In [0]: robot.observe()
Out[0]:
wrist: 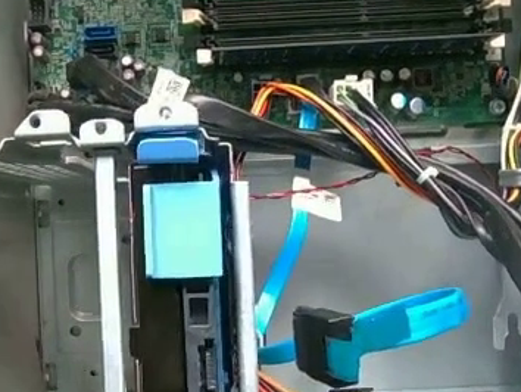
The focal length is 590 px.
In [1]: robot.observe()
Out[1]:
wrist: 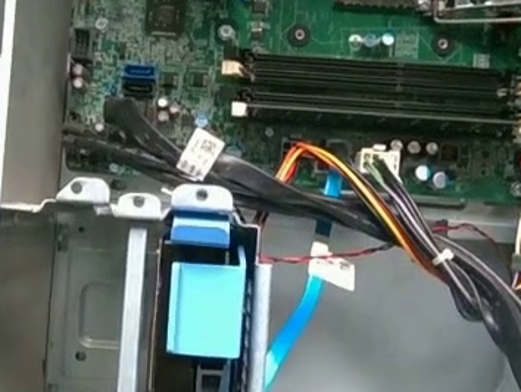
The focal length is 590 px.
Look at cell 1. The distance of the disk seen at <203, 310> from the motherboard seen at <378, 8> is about 21.5cm.
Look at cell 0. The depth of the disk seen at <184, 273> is 15.7cm.
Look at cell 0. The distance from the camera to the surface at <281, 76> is 29.7cm.
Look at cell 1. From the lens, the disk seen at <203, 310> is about 16.4cm away.
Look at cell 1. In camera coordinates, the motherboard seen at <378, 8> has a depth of 31.7cm.
